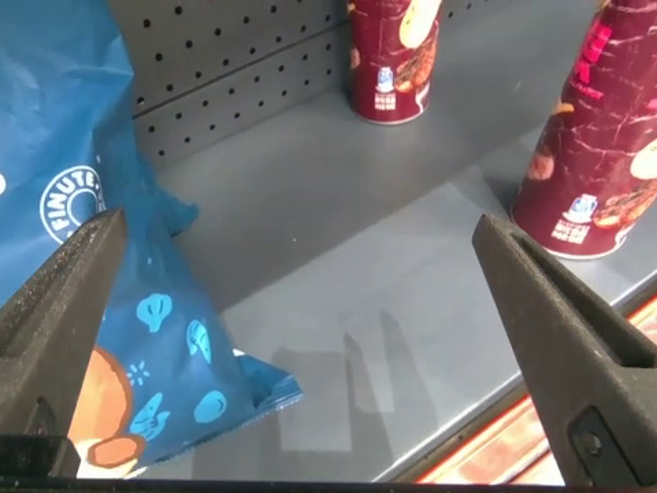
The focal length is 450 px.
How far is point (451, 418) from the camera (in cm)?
23.7
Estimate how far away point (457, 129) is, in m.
0.37
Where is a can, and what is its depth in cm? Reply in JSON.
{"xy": [393, 54], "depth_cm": 33.7}
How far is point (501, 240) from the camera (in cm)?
11.1
